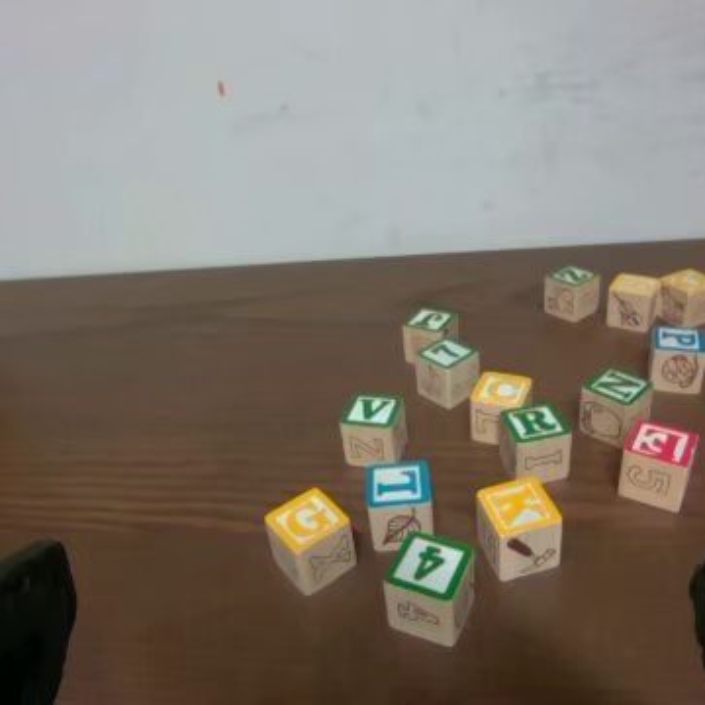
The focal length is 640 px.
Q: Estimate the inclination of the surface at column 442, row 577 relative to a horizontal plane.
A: About 1°.
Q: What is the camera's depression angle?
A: About 31°.
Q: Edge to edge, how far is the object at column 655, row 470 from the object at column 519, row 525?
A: About 5 centimeters.
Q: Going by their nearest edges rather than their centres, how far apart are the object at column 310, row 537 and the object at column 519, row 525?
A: About 6 centimeters.
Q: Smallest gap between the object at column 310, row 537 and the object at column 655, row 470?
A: About 14 centimeters.
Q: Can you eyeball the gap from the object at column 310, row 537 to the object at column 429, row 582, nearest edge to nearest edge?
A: About 3 centimeters.
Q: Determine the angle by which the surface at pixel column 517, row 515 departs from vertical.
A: About 88°.
